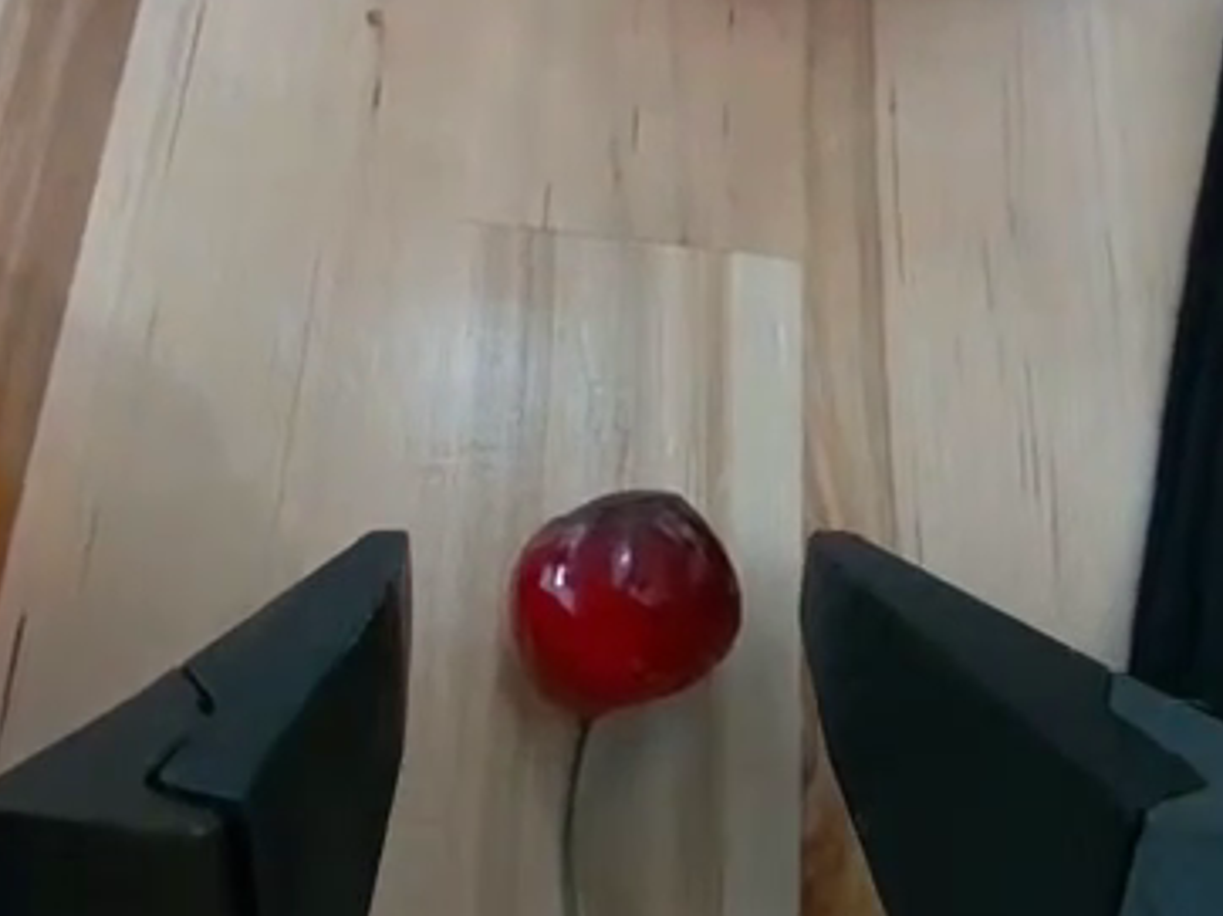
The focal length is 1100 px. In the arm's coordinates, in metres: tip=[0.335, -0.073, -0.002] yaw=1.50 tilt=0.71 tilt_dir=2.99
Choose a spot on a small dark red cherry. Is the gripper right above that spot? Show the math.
Small dark red cherry: pixel (626, 596)
Where the gripper would land: (628, 589)
Gap right in the image ≈ -0.001 m
Gap up in the image ≈ -0.001 m
Image right, in the arm's axes = (cos(yaw), sin(yaw)) = (cos(1.50), sin(1.50)) = (0.071, 0.997)
Image up, in the arm's axes = (-sin(yaw), cos(yaw)) = (-0.997, 0.071)
Move = gap right × image right + gap up × image up = -0.001 × (0.071, 0.997) + (-0.001) × (-0.997, 0.071) = (0.001, -0.001) m
Target = tip + move = (0.335, -0.073) + (0.001, -0.001) = (0.336, -0.074) m
Distance to move = √(0.001² + (-0.001)²) = 0.001 m
Lined up (within 0.02 m)? 0.001 < 0.02, so yes
